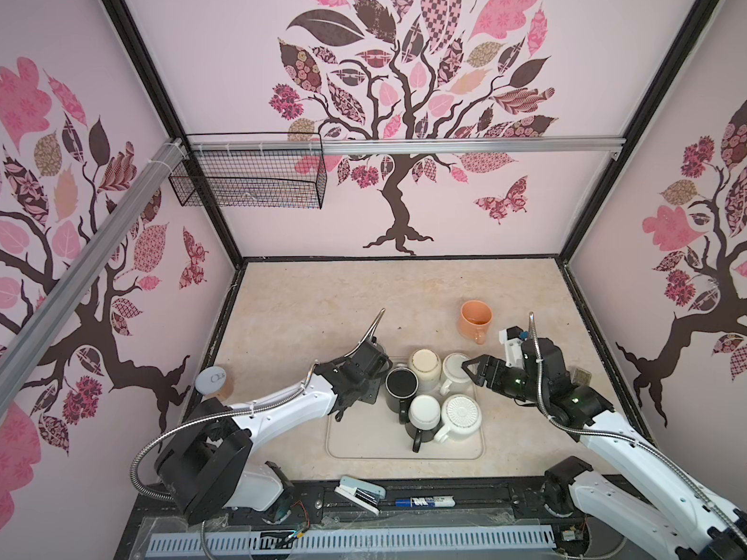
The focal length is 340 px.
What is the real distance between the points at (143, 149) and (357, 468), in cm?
86.8
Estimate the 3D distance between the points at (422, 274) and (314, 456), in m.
0.650
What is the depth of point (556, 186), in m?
1.093
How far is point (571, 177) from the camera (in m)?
1.075
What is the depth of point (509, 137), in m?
0.960
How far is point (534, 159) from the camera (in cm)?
102.0
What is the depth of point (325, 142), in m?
0.942
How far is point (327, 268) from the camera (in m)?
1.211
